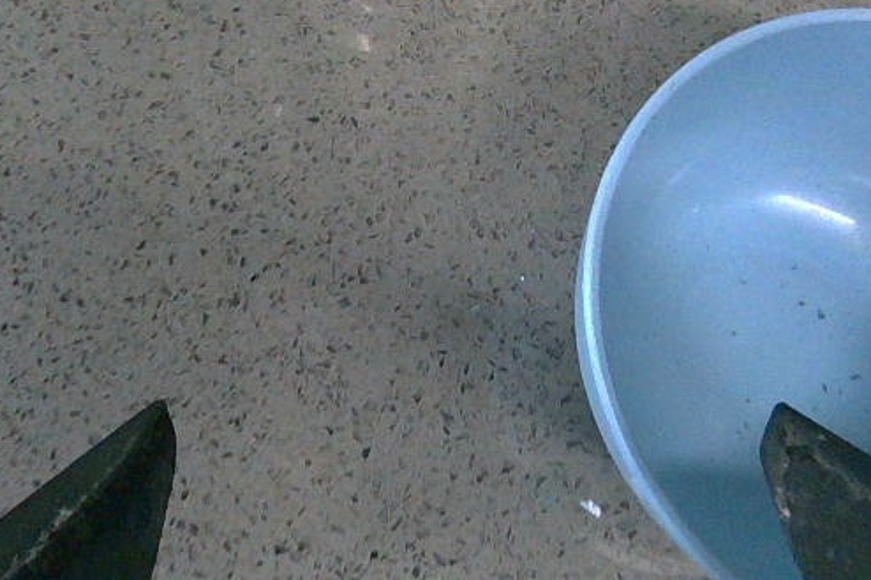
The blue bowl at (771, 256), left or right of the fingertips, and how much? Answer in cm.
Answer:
9.6 centimeters right.
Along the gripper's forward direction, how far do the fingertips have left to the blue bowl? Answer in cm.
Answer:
9.4 centimeters.
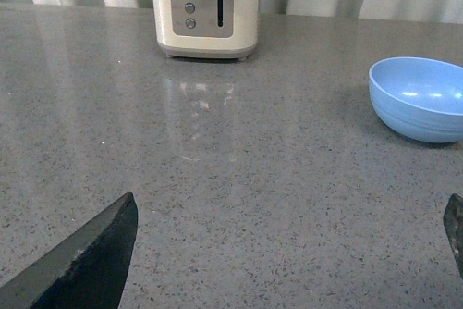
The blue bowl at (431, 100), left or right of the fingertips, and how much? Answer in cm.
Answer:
20.4 centimeters right.
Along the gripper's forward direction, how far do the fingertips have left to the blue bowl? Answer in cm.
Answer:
31.9 centimeters.
